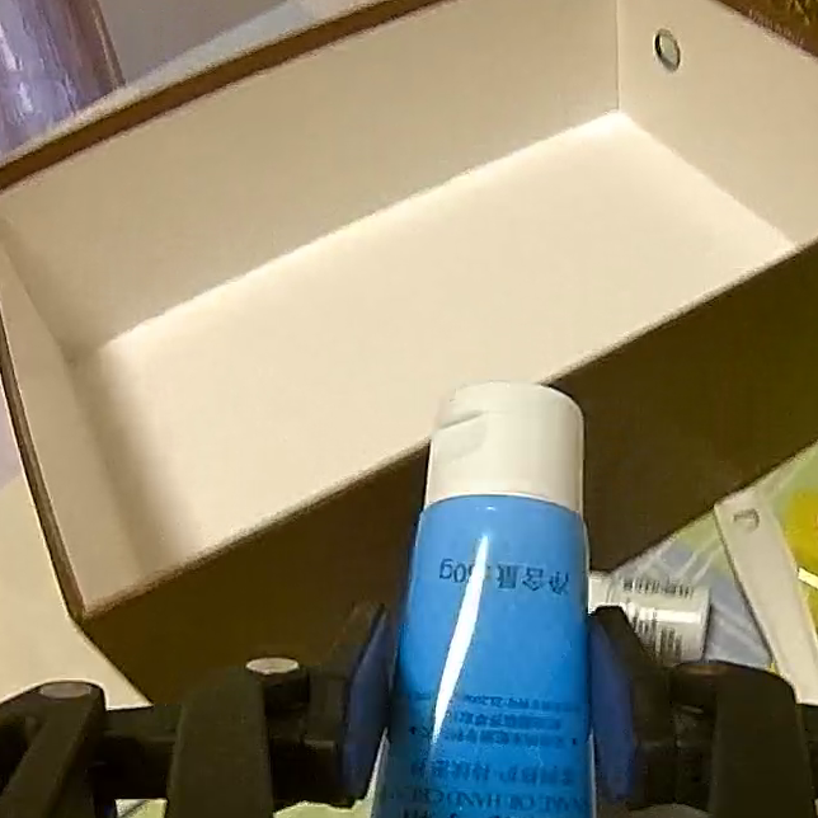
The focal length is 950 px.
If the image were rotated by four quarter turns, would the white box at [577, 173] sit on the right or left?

right

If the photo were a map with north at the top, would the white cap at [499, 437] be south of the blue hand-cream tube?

no

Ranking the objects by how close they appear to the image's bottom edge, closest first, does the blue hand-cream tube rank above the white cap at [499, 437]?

yes

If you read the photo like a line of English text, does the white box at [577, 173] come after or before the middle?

after

